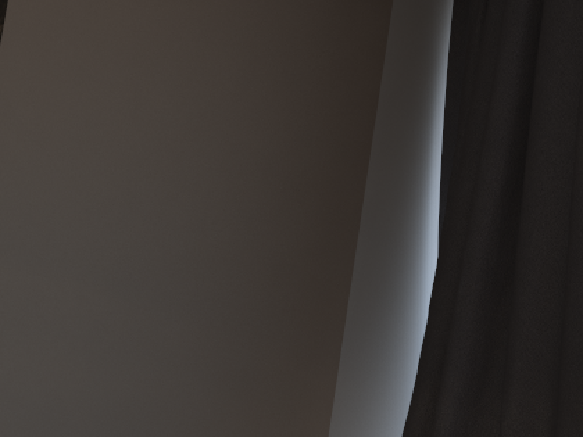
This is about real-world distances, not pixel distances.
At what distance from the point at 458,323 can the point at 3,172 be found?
1.72 meters

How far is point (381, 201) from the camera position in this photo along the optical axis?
4.41m

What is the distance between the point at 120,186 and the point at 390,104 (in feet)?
3.34

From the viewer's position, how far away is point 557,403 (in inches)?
121

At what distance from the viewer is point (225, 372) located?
428 centimetres

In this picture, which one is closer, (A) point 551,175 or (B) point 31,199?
(A) point 551,175

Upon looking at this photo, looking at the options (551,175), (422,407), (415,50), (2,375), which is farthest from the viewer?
(415,50)

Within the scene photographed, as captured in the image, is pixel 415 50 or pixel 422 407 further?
pixel 415 50

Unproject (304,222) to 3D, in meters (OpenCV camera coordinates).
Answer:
(0.05, 0.02, 4.36)

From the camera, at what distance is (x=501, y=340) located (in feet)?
11.2

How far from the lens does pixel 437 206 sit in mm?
4441

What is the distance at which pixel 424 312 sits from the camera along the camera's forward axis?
173 inches

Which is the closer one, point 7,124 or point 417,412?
point 417,412

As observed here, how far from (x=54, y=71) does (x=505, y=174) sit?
168cm

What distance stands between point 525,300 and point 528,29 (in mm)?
837

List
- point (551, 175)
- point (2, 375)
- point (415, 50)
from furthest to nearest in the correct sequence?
point (415, 50), point (2, 375), point (551, 175)

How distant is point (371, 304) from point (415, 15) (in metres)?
1.07

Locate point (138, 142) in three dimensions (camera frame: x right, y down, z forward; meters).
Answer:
(-0.53, -0.27, 4.30)

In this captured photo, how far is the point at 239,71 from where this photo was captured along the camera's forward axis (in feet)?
14.3

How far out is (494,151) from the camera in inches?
138

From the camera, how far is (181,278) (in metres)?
4.28

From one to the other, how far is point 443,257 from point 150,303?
1103 mm

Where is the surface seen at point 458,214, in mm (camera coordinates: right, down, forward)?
(515, -12, 3736)
